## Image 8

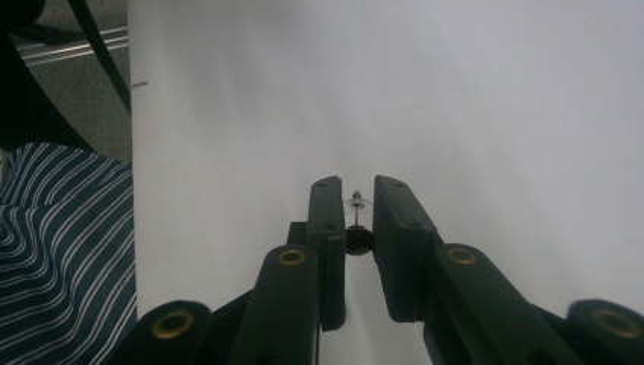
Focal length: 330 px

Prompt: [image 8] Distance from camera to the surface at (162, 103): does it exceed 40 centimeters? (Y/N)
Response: N

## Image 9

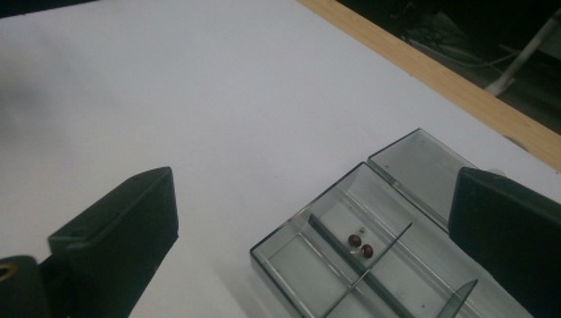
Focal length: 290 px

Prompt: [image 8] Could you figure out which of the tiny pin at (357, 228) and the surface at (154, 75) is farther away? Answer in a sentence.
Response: The surface at (154, 75) is further away.

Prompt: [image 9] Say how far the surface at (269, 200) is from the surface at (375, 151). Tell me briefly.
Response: Estimated: 12.6 centimeters.

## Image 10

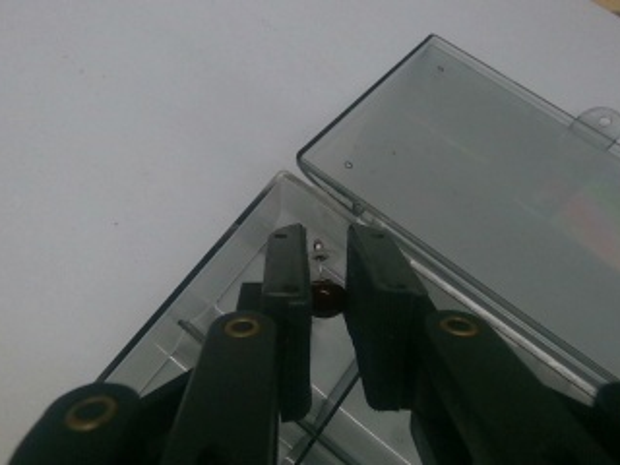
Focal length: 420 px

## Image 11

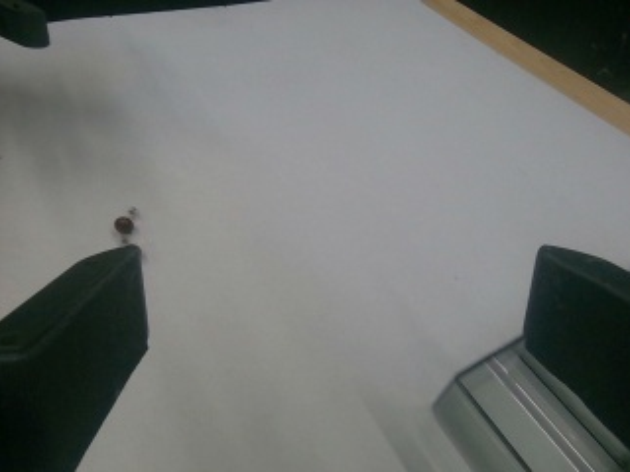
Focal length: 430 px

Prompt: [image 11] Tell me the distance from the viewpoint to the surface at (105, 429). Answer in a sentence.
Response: That's 18.5 centimeters.

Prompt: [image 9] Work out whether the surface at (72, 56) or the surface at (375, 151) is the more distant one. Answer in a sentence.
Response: The surface at (72, 56) is further away.

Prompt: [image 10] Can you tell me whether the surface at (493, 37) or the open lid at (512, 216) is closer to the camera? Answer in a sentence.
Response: It looks like the open lid at (512, 216) is nearer.

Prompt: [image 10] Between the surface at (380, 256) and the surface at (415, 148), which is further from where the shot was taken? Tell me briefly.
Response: Looks like the surface at (415, 148).

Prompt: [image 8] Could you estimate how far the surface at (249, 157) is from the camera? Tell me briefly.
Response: Approximately 15.4 centimeters.

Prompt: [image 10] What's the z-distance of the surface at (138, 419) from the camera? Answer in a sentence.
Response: It's roughly 5.6 centimeters from the lens.

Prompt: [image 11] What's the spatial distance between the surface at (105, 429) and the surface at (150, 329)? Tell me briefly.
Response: Roughly 5.2 centimeters in a straight line.

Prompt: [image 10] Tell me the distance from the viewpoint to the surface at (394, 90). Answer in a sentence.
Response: I'd say 20.2 centimeters.

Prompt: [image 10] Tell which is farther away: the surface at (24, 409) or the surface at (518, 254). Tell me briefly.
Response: the surface at (518, 254)

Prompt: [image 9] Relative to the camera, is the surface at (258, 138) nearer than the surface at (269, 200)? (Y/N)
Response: N

